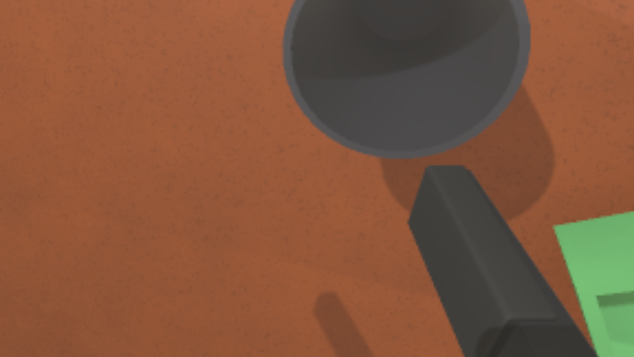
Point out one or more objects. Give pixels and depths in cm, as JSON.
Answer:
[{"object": "cup", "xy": [406, 45], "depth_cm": 26.4}]

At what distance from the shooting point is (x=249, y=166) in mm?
325

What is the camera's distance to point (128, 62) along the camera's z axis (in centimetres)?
30.1

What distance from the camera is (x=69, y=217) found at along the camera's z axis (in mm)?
373

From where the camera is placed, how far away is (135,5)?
0.282 meters

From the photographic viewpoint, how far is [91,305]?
0.419 metres

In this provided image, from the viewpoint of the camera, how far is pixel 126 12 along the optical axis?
284 millimetres

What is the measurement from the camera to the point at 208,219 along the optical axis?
1.153ft
